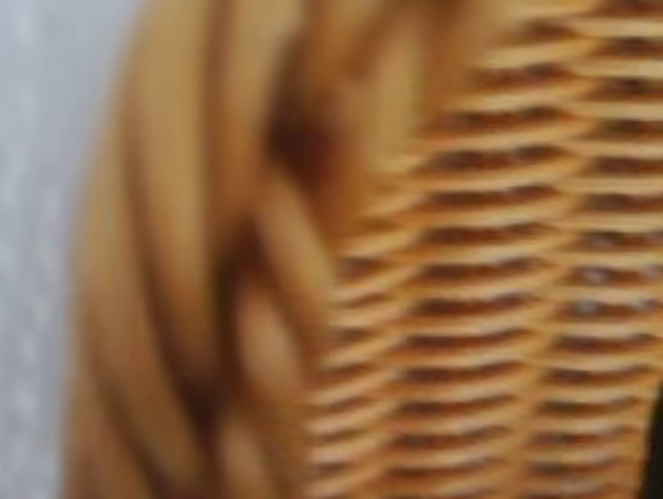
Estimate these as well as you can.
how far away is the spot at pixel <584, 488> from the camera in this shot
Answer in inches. 7.5 inches
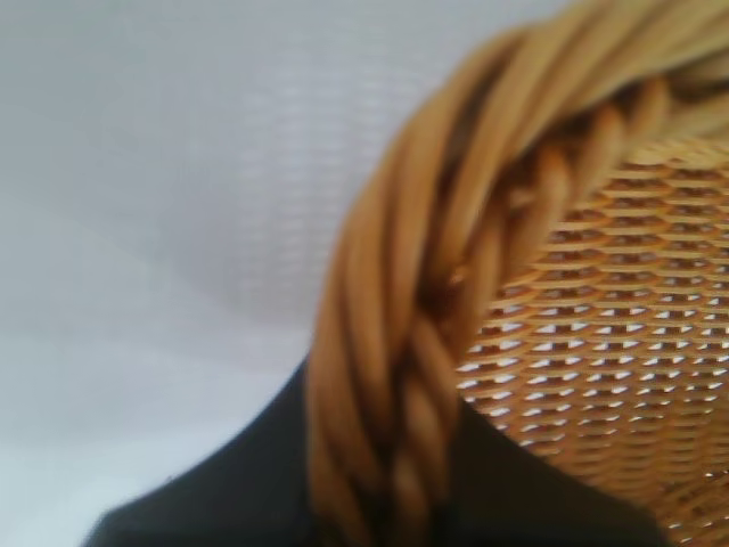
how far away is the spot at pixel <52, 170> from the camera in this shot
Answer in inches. 6.7 inches
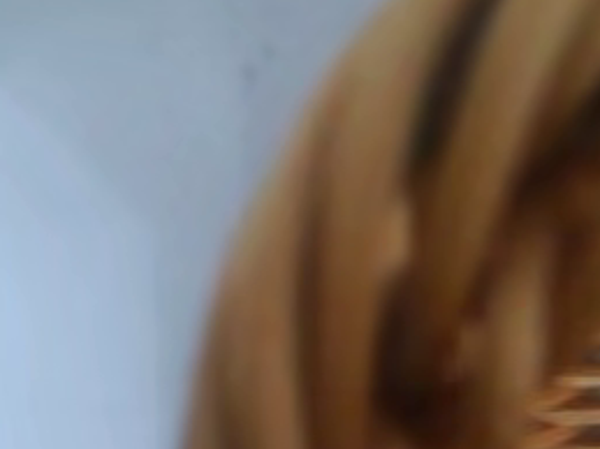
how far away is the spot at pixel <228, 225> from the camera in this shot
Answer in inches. 5.8 inches
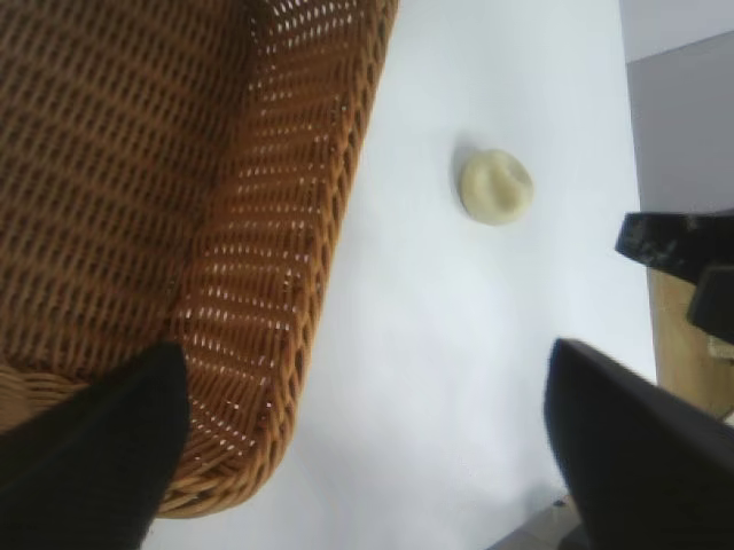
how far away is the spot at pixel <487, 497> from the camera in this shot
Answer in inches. 19.0 inches
